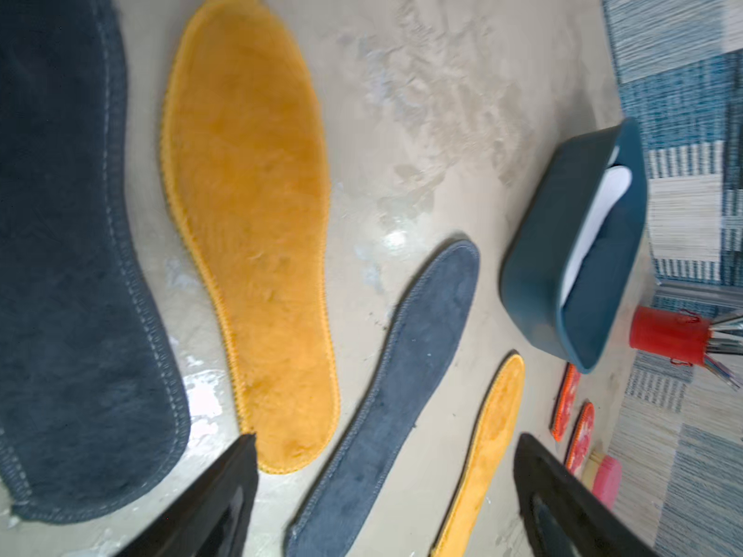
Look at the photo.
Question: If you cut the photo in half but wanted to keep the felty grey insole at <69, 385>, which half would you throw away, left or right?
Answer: Right.

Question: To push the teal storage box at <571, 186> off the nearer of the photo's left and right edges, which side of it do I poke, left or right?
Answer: Left.

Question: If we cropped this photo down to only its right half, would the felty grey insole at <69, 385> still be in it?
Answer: No.

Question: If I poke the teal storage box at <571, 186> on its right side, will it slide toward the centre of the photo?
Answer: Yes.

